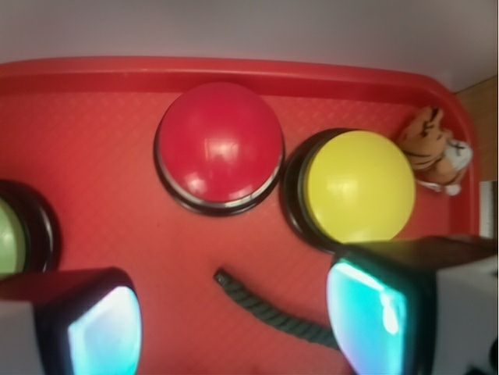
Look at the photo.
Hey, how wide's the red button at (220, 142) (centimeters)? 7.5cm
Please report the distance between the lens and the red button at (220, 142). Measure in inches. 5.6in
